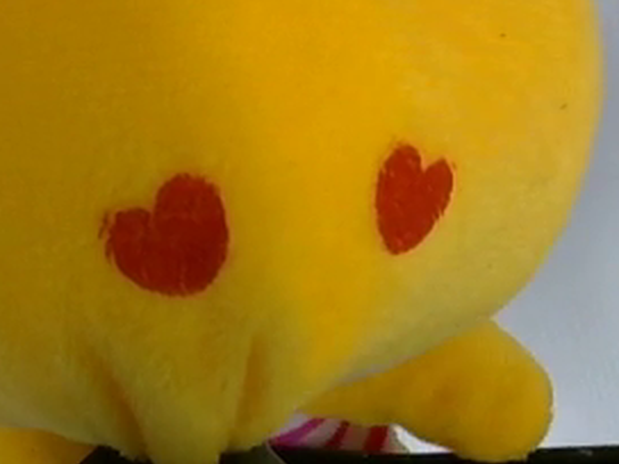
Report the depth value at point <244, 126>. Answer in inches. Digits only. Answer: 3.4
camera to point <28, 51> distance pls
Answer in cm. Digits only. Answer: 8.3
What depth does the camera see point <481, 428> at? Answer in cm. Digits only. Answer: 15.2
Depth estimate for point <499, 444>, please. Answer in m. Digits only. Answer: 0.153
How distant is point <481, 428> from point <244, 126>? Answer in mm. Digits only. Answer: 86
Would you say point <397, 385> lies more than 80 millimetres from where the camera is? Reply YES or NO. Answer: YES
